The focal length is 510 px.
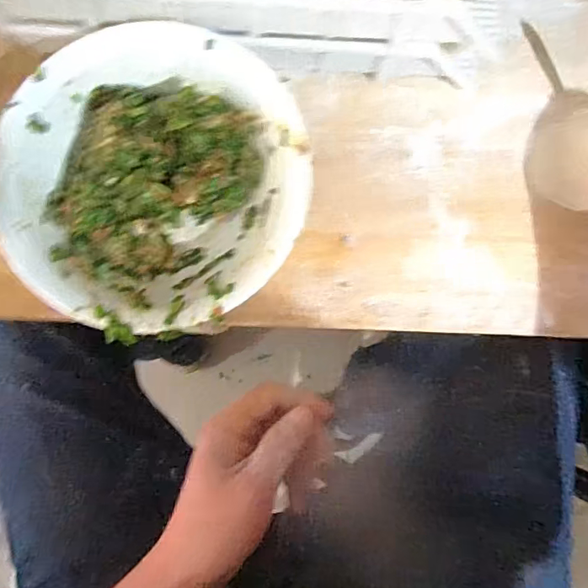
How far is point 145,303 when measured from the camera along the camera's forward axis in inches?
13.73

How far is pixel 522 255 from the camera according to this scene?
0.433 meters

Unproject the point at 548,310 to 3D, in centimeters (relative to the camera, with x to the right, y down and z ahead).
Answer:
(20.4, 1.3, 42.6)

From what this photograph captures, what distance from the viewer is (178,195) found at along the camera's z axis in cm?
38.1

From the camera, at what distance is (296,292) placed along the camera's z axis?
1.364 ft

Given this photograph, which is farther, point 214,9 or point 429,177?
point 429,177

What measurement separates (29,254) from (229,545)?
0.229 meters

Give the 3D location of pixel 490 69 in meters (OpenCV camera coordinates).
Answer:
(0.171, -0.196, 0.449)

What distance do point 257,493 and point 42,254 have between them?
216 millimetres

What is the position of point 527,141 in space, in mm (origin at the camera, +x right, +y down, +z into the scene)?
(197, -129, 439)

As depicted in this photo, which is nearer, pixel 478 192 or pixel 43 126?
pixel 43 126

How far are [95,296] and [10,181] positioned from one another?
0.342ft

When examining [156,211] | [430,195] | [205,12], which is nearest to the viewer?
[205,12]

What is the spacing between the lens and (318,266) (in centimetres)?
41.9

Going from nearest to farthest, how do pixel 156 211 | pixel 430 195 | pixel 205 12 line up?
1. pixel 205 12
2. pixel 156 211
3. pixel 430 195

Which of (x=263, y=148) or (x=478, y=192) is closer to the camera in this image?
(x=263, y=148)

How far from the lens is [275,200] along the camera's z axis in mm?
370

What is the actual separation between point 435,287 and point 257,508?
0.221m

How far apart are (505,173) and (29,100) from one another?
0.380m

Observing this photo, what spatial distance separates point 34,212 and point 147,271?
0.091m

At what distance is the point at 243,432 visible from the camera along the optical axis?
0.328 m

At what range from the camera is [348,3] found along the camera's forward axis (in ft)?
1.165

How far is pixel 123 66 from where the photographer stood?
1.211ft
